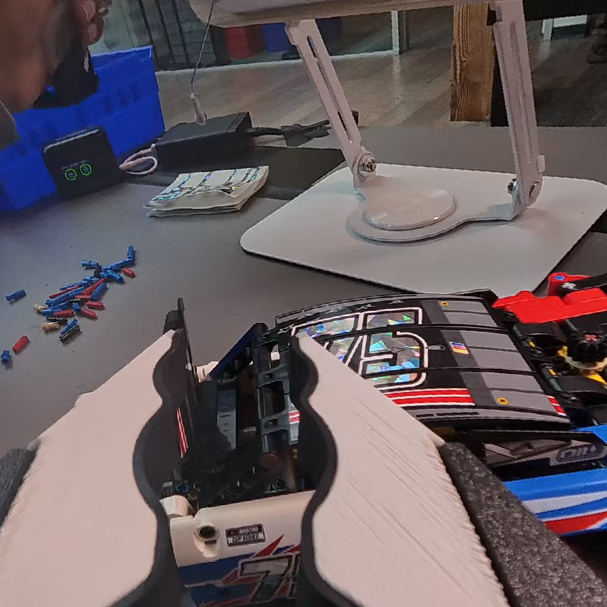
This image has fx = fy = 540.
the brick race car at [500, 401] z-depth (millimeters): 166
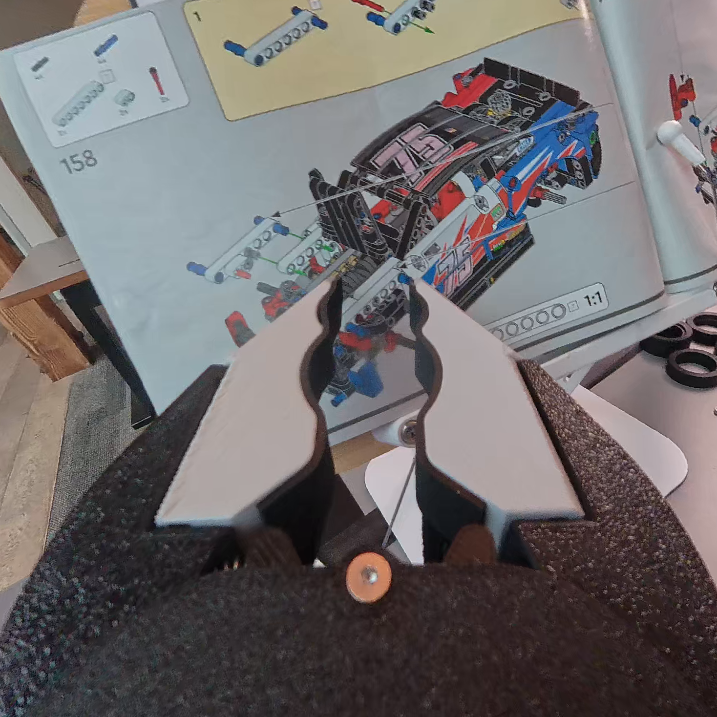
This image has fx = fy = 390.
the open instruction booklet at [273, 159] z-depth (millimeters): 159
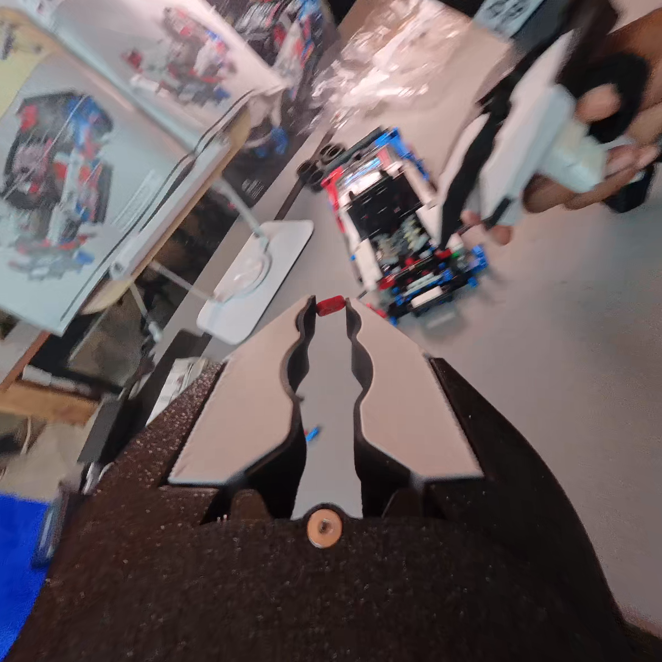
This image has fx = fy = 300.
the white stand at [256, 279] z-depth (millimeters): 479
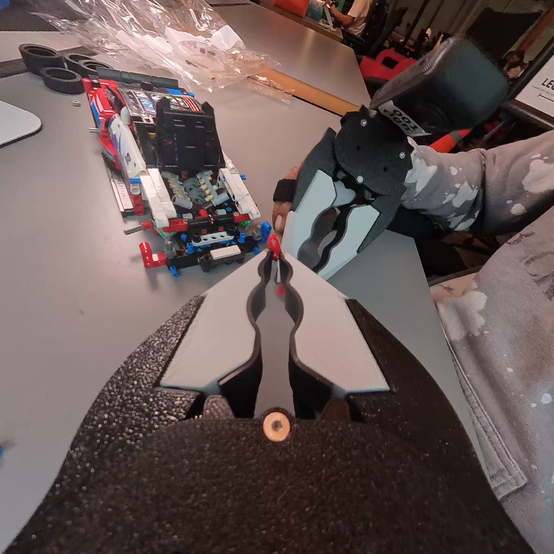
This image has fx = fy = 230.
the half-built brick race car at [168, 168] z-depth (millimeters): 203
